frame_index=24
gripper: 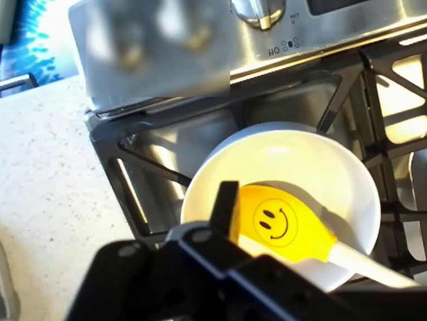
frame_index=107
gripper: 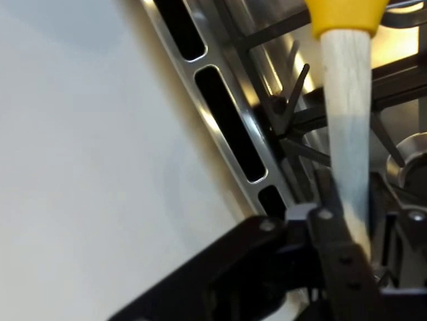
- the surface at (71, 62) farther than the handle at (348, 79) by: 24.8 cm
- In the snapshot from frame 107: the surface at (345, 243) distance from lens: 10.1 cm
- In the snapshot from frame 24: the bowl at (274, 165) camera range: 39.7 cm
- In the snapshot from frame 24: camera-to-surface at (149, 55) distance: 39.5 cm
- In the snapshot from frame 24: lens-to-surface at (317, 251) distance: 37.2 cm
